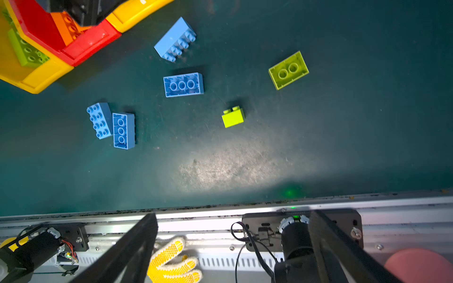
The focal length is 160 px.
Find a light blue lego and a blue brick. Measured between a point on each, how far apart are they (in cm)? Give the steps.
Light blue lego: at (180, 34), depth ≈ 24.7 cm
Blue brick: at (99, 112), depth ≈ 31.3 cm
Offset in the image plane ≈ 20.6 cm
Depth offset = 31.3 - 24.7 = 6.6 cm
Distance = sqrt(offset in the image plane^2 + depth offset^2) = sqrt(20.6^2 + 6.6^2) = 21.6 cm
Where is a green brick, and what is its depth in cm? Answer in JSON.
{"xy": [290, 70], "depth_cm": 23.8}
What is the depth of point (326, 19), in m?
0.233
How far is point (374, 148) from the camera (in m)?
0.249
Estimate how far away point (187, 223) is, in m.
0.334
